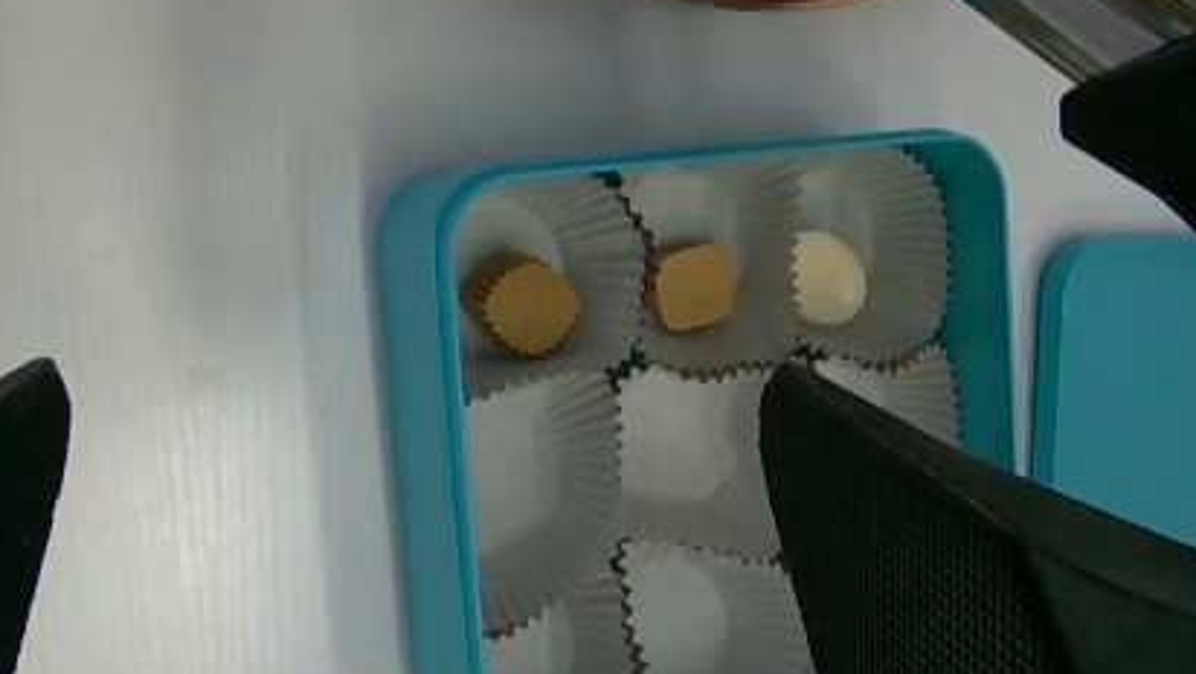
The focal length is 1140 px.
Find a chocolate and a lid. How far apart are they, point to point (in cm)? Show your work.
Chocolate: pixel (523, 303), depth ~ 33.2 cm
Lid: pixel (1191, 390), depth ~ 44.5 cm
Gap in the image plane ~ 27.5 cm
Depth gap = 44.5 - 33.2 = 11.3 cm
Total distance = sqrt(gap in the image plane**2 + depth gap**2) = sqrt(27.5**2 + 11.3**2) = 29.7 cm
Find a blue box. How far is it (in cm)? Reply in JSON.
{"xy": [431, 506], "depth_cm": 31.4}
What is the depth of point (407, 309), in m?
0.316
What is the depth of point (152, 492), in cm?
32.1
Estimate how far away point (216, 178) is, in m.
0.323
